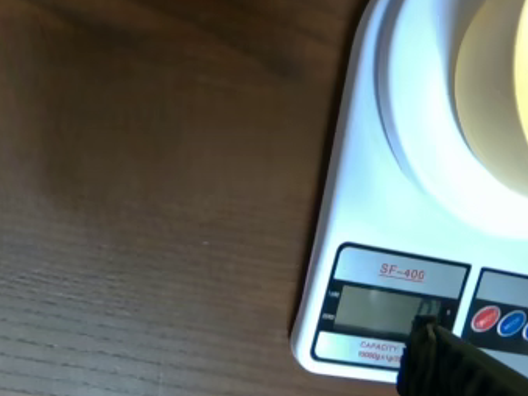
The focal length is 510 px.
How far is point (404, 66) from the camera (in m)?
0.209
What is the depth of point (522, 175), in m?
0.182
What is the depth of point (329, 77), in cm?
24.3
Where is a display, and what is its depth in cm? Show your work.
Location: (376, 309)
Edge pixels: (384, 333), (390, 291)
Apparent span = √((390 - 384)² + (333 - 291)²) = 42 px
Actual span ≈ 2.0 cm
Depth = focal length × actual span / apparent span = 510 × 2.0 / 42 = 24.3 cm
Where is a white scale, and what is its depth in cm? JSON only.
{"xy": [438, 247], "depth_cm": 22.9}
